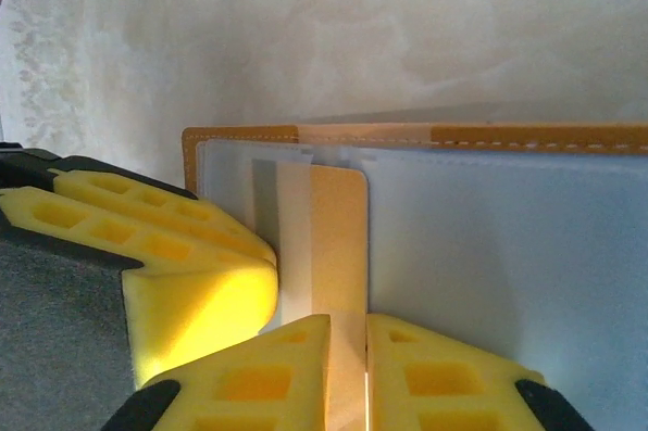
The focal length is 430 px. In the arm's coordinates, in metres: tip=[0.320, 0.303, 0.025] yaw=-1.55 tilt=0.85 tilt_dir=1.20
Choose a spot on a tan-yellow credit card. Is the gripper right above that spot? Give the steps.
Tan-yellow credit card: at (339, 237)
Where the gripper would land: (355, 332)
Error right in the picture ≈ -0.006 m
Error up in the picture ≈ 0.020 m
Picture right, in the arm's axes = (cos(yaw), sin(yaw)) = (cos(-1.55), sin(-1.55)) = (0.021, -1.000)
Picture up, in the arm's axes = (-sin(yaw), cos(yaw)) = (1.000, 0.021)
Move = error right × picture right + error up × picture up = -0.006 × (0.021, -1.000) + 0.020 × (1.000, 0.021) = (0.020, 0.006) m
Target = tip + move = (0.320, 0.303) + (0.020, 0.006) = (0.340, 0.309) m
Distance to move = √(0.020² + 0.006²) = 0.021 m
Lined up (within 0.02 m)? 0.021 ≥ 0.02, so no
